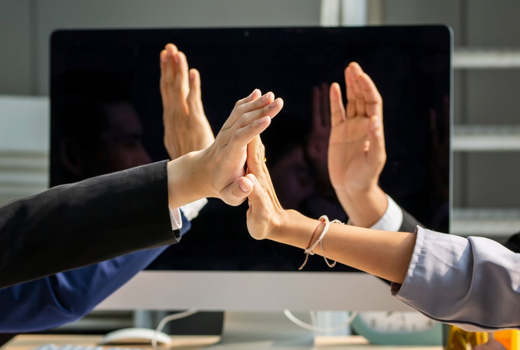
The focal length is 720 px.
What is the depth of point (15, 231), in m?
0.806
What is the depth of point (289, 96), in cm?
106.2
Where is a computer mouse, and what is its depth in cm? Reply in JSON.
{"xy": [135, 337], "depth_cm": 128.4}
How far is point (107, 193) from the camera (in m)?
0.805
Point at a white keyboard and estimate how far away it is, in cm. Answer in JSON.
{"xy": [81, 348], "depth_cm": 114.0}
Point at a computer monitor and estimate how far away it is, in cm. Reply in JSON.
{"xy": [287, 137], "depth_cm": 106.3}
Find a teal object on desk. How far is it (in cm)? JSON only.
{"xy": [398, 328], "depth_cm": 124.1}
